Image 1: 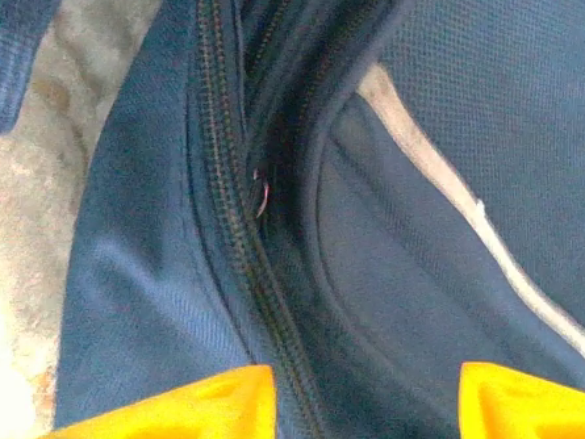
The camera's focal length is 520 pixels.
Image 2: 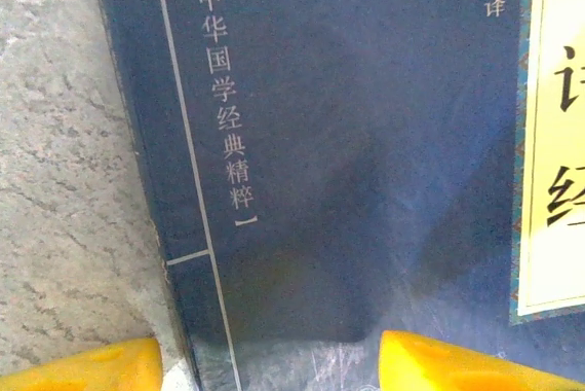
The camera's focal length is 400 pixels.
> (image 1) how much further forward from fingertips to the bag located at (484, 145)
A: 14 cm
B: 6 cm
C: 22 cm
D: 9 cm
D
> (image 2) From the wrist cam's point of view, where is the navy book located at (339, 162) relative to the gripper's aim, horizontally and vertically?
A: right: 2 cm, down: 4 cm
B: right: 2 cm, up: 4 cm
B
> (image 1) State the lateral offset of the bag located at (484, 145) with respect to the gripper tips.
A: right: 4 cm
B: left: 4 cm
A
